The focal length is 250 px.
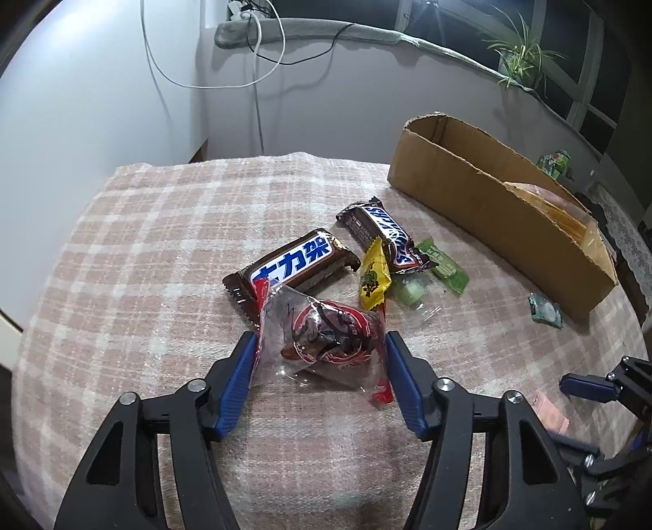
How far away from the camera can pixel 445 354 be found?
12.7 centimetres

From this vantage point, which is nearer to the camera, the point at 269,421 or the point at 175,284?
the point at 269,421

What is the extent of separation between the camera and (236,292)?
0.128 metres

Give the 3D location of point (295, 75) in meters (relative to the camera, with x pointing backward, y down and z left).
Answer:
(-0.452, -0.455, 0.061)

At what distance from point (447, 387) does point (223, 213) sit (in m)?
0.181

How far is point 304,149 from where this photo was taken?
24.05 inches

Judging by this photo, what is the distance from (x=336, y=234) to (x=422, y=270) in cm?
6.5

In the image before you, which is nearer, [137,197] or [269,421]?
[269,421]

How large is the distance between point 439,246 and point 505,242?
0.065m

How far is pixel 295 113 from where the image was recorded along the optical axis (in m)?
0.531

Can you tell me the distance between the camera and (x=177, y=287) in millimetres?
136

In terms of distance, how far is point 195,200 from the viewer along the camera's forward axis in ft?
0.614

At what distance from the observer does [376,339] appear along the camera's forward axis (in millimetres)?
105

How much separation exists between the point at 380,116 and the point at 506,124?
0.421 m

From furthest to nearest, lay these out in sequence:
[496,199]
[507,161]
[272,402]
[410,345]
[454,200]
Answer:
[507,161], [454,200], [496,199], [410,345], [272,402]

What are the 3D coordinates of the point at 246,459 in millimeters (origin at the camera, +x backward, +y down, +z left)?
(-84, 83, 33)

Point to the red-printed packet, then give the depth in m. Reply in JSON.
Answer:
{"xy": [326, 343], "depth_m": 0.099}

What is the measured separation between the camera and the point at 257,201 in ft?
0.627
